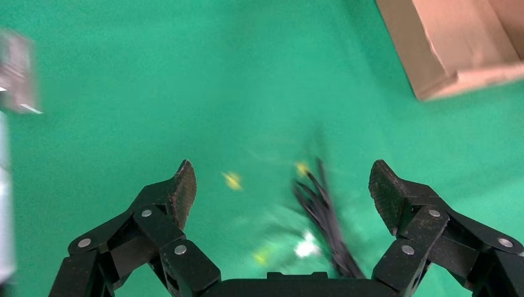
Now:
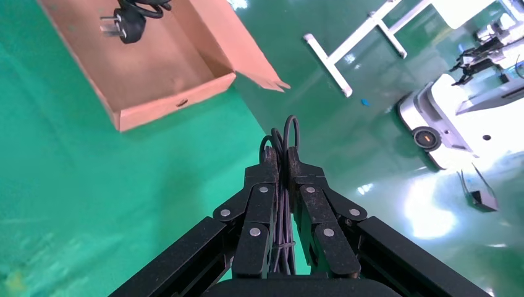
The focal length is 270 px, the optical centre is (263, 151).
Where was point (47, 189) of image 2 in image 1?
[353, 143]
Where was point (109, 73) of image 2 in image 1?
[411, 32]
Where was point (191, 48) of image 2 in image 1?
[493, 16]
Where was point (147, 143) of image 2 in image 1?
[442, 120]
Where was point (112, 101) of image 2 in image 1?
[413, 63]
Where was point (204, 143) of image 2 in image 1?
[498, 135]
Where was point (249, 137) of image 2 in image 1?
out of view
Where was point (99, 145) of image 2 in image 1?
[398, 109]
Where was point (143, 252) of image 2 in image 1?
hidden
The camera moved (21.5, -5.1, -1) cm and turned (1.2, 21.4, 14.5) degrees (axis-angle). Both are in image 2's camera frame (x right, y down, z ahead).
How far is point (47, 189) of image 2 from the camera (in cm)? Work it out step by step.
In image 1: (353, 143)
Lens distortion: small
Corrected for the turn = (353, 143) rotated by (-1.2, -21.4, -14.5) degrees = (246, 140)
Parallax in x = 246 - 47 = 199 px
Pixels from centre = 246 - 263 = -17 px
Depth = (focal length * move right - pixels from centre * move ahead) / parallax = (270 * 21.5 - (-17) * (-1)) / 199 = (5805 - 17) / 199 = 5788 / 199 = 29.1 cm
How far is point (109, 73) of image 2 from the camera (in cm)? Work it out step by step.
In image 1: (411, 32)
Lens distortion: small
Corrected for the turn = (411, 32) rotated by (-1.2, -21.4, -14.5) degrees = (269, 32)
Parallax in x = 269 - 109 = 160 px
Pixels from centre = 269 - 263 = 6 px
Depth = (focal length * move right - pixels from centre * move ahead) / parallax = (270 * 21.5 - 6 * (-1)) / 160 = (5805 - (-6)) / 160 = 5811 / 160 = 36.3 cm
